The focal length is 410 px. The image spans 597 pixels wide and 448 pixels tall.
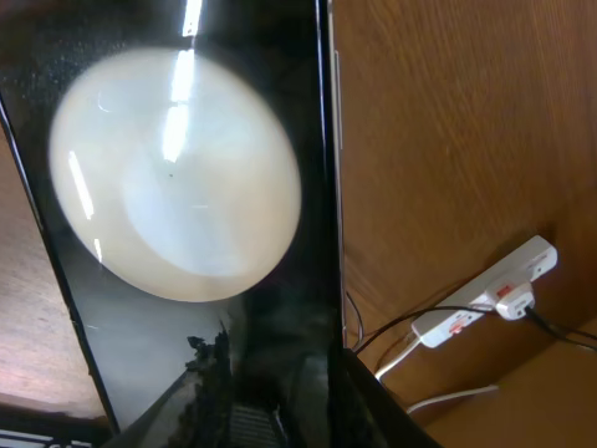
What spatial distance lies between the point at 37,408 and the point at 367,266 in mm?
376

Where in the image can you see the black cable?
[569,335]

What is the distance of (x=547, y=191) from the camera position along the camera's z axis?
0.48m

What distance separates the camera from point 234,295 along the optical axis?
0.09 metres

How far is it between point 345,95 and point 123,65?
0.851 feet

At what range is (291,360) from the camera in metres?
0.09

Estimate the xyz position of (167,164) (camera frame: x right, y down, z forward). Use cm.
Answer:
(-2.5, -1.1, 7.5)

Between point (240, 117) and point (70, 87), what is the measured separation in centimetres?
3.1

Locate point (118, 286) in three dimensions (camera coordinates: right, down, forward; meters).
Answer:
(-0.040, 0.014, 0.088)

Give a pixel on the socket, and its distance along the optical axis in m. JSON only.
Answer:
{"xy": [486, 296], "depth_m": 0.528}

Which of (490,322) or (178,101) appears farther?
(490,322)

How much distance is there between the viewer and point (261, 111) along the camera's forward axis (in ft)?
0.23

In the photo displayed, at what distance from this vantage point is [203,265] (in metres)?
0.08

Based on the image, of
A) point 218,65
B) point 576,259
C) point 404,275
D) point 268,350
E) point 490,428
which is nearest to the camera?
point 218,65

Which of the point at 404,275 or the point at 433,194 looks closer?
the point at 433,194

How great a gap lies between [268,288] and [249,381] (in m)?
0.03

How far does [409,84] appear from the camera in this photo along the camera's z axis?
32.3cm

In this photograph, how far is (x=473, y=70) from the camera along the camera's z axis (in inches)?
13.24

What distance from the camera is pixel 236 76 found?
2.66 inches
